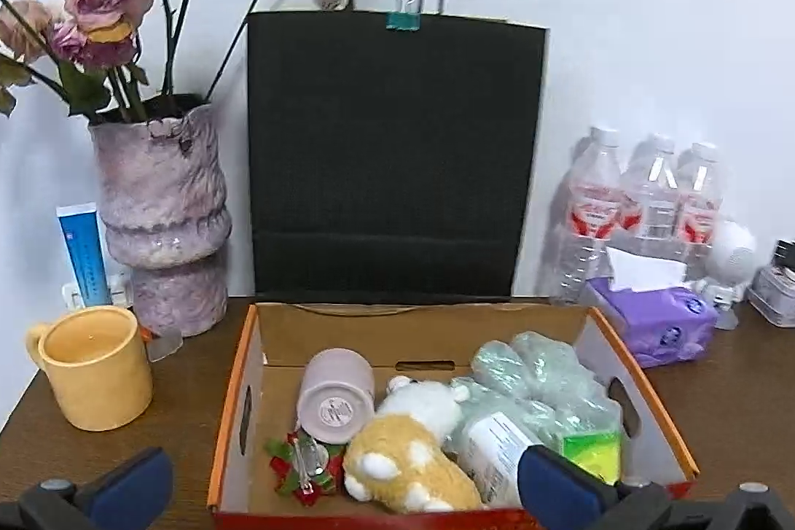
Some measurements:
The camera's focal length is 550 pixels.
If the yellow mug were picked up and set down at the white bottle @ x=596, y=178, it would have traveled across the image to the right.
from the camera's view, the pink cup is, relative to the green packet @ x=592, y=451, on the left.
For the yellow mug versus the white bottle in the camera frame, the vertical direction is down.
